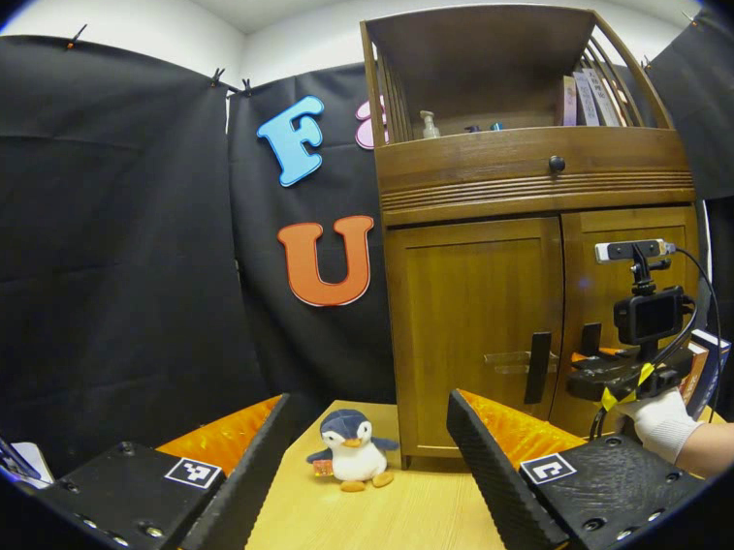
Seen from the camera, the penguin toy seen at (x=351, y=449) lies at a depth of 522mm.
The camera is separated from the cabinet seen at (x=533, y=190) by 388mm.
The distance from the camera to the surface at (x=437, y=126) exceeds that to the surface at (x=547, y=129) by 366mm.
